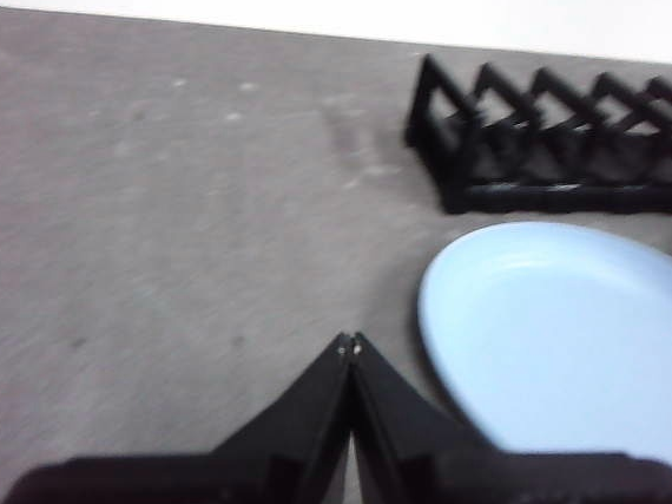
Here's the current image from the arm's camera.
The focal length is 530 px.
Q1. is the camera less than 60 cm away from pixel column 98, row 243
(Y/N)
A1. Y.

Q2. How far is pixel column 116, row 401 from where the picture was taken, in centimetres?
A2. Approximately 23.1 cm.

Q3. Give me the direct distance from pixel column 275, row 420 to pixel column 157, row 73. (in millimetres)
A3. Approximately 495 mm.

